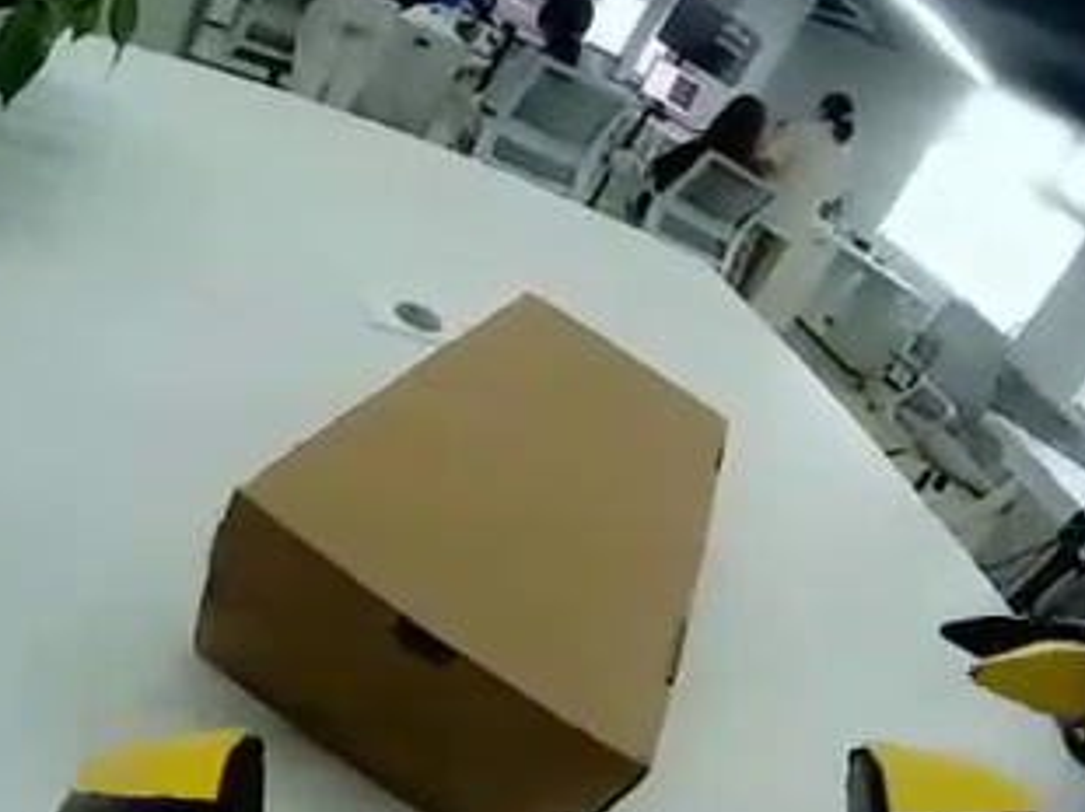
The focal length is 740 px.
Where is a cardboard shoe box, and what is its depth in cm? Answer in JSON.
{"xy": [449, 582], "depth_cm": 23.2}
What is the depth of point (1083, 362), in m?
3.739
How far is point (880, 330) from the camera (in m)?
4.179
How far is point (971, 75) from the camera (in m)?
4.325
